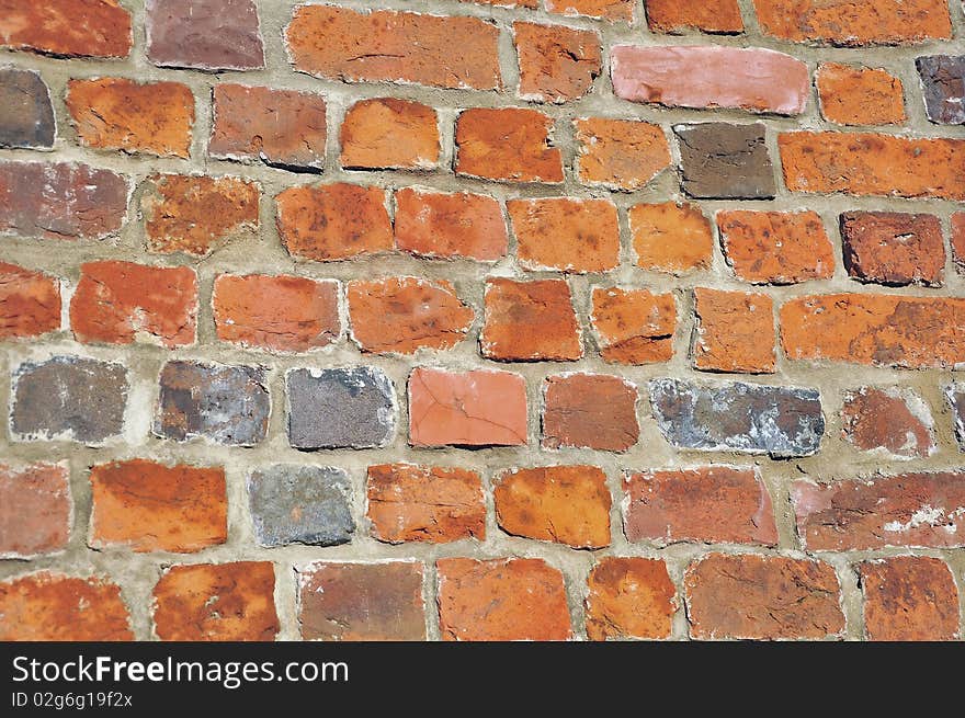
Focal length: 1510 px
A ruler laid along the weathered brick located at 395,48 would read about 0.21 m.
